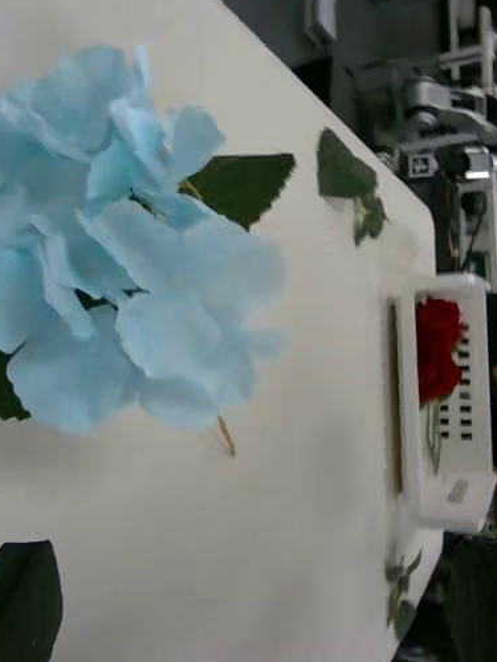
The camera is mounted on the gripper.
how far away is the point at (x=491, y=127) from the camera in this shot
207.9 centimetres.
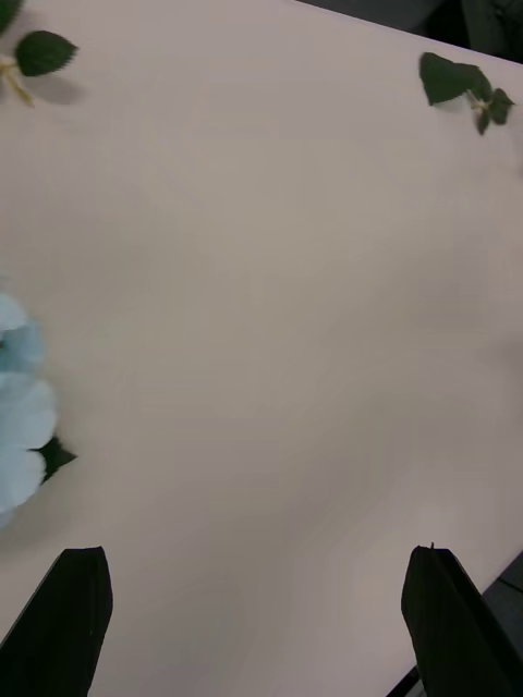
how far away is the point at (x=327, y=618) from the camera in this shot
37.9 centimetres.
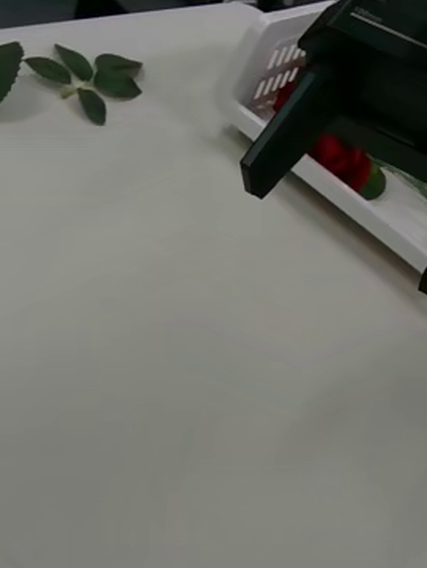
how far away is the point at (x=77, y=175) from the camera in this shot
54.5 centimetres.
